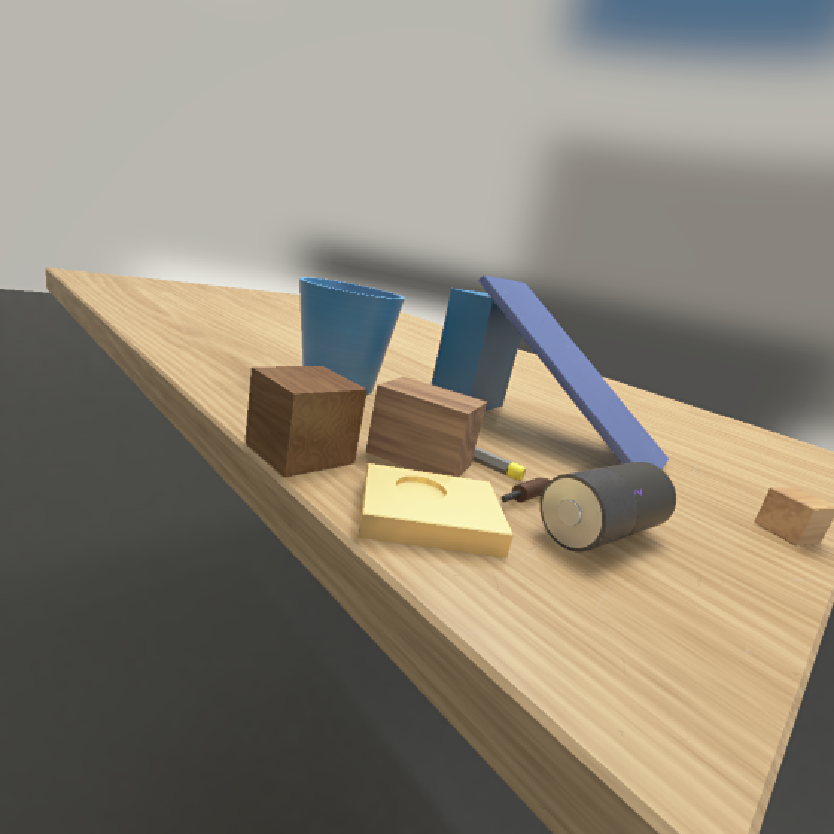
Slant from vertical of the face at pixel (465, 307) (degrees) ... 0
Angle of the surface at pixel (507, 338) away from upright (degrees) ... 0
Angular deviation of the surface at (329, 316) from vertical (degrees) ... 9
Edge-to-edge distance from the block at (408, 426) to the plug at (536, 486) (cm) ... 3
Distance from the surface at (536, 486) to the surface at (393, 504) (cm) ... 9
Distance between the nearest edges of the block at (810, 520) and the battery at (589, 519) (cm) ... 9
